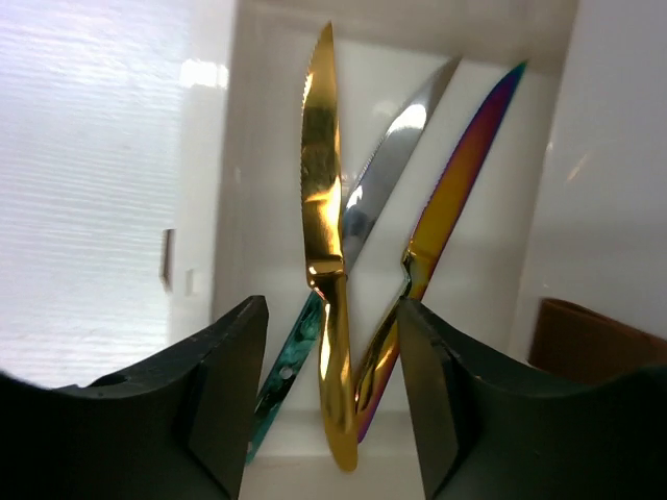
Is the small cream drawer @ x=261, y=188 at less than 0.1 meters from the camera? No.
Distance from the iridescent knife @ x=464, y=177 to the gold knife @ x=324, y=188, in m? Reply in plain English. Around 0.073 meters, point to point.
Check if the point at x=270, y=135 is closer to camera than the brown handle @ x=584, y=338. No.
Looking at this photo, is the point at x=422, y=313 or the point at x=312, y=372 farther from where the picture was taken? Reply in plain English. It's the point at x=312, y=372.
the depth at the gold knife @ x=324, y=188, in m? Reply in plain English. The camera is 0.203 meters from the gold knife @ x=324, y=188.
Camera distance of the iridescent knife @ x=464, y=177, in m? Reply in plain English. Approximately 0.213 meters.
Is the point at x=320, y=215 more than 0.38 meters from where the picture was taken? No.
